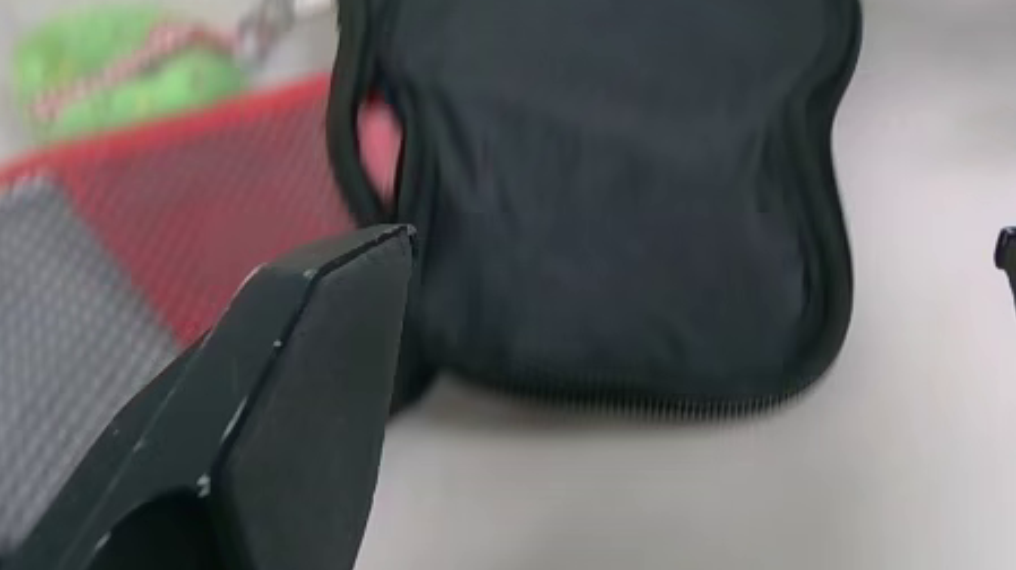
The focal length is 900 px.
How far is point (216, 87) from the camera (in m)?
0.277
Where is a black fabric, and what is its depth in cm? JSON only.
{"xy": [609, 50], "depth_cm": 28.5}
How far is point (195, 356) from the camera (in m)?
0.068
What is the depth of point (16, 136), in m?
0.263
